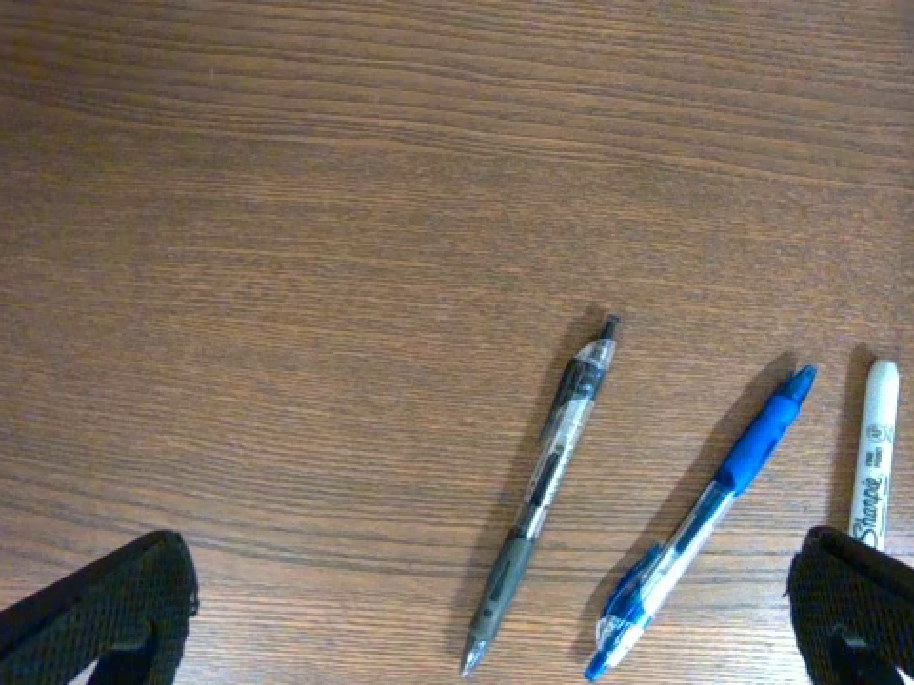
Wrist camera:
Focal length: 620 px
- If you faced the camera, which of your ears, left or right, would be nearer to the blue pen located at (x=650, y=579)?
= left
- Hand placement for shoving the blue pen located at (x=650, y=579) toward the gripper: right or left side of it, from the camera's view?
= right
